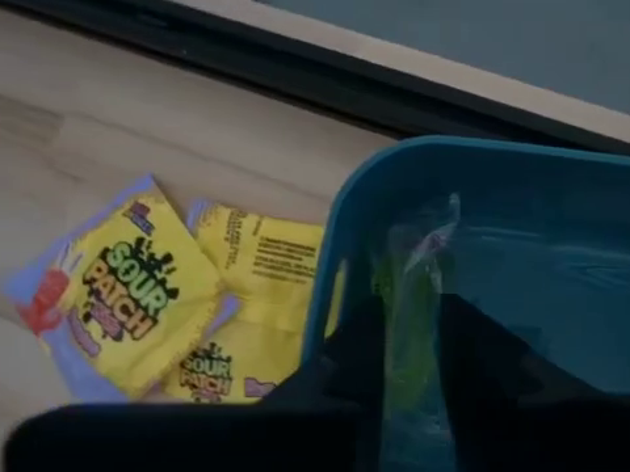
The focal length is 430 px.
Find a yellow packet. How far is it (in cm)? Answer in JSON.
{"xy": [117, 296], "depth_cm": 16.8}
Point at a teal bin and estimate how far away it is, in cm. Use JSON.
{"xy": [613, 255], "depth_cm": 15.9}
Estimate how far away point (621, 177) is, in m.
0.118
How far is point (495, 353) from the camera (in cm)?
7.2
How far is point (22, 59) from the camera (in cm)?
20.1
